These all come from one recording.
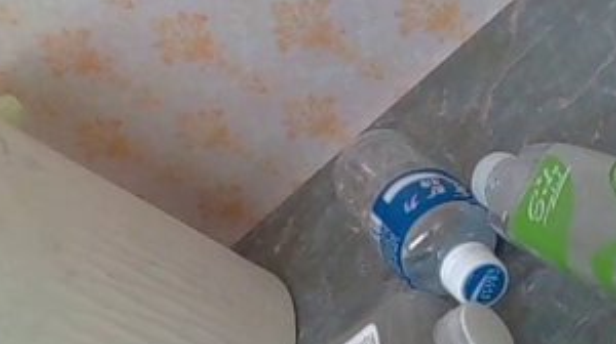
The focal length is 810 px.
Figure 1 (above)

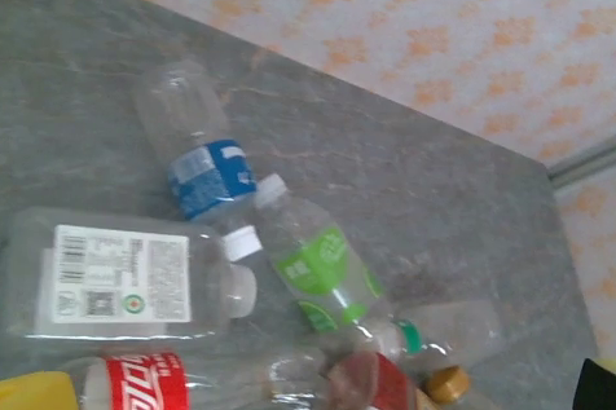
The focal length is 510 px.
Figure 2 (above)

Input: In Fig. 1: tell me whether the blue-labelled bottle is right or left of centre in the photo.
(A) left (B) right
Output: B
